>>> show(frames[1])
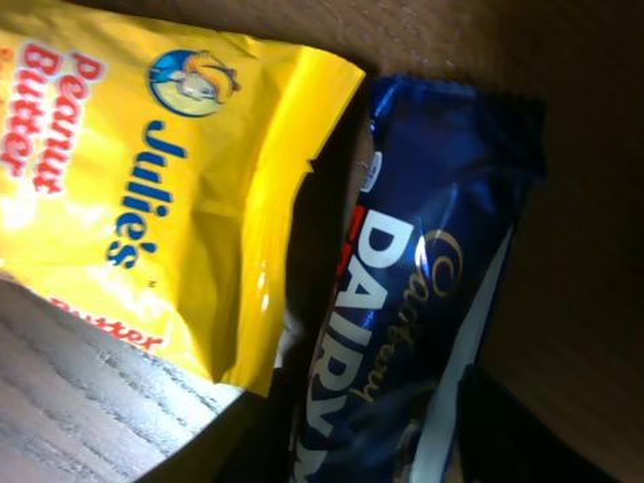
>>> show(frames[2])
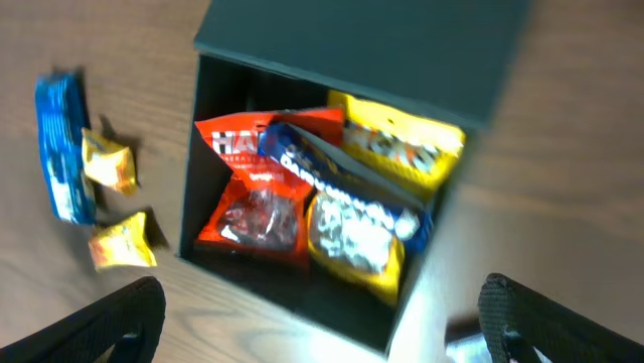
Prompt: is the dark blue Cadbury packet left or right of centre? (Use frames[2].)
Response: left

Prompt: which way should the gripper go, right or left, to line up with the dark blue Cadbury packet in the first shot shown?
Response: right

